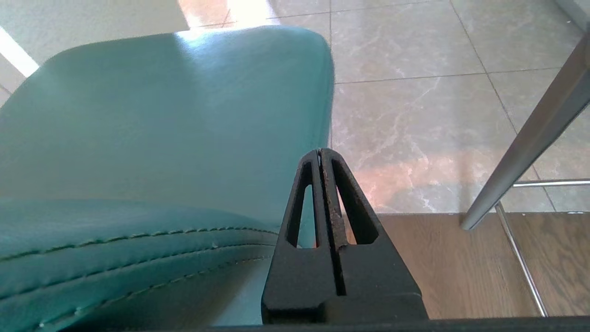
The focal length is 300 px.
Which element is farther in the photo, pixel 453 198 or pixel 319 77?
pixel 453 198

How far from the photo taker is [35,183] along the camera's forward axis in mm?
278

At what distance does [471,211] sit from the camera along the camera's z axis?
2.479 feet

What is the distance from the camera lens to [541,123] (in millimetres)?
488

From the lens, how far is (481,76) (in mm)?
1164

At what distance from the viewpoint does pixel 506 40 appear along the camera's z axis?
126.7cm

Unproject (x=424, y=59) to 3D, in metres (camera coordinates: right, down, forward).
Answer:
(0.548, -0.476, 1.278)

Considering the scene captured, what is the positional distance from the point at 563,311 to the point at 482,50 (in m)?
1.03

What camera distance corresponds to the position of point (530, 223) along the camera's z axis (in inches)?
31.70

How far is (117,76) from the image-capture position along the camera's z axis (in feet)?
1.20

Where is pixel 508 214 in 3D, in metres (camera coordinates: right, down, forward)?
(0.592, 0.127, 0.827)

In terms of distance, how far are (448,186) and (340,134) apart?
401 mm

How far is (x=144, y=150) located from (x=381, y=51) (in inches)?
51.60

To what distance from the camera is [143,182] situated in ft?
0.83

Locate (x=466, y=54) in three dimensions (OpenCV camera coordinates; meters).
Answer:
(0.721, -0.492, 1.254)

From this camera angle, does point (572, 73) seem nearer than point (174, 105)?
No

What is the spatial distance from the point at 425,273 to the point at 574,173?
55.7 centimetres

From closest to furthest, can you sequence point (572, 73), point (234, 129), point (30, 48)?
1. point (234, 129)
2. point (572, 73)
3. point (30, 48)

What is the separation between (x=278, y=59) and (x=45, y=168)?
0.26 m

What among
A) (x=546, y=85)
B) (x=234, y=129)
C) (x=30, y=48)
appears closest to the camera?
(x=234, y=129)

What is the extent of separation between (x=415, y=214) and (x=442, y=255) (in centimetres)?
13.2

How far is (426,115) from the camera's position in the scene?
42.85 inches

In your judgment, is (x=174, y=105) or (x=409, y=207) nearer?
(x=174, y=105)
